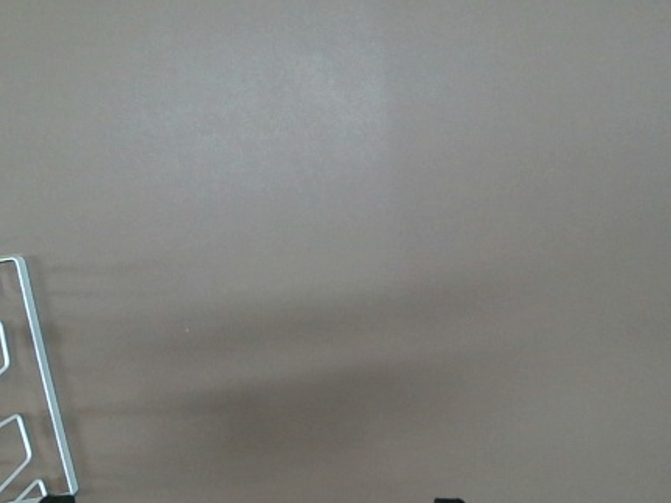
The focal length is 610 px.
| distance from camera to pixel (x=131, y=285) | 52 cm |
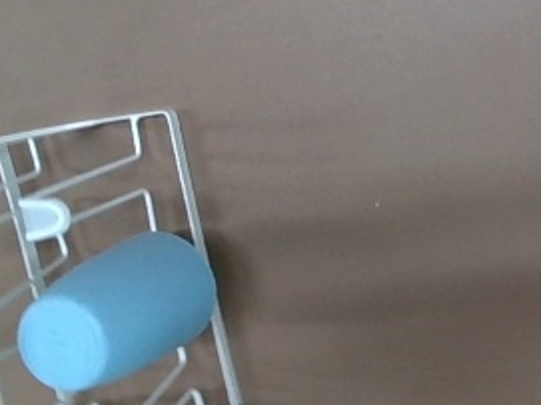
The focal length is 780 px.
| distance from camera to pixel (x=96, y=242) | 59 cm |
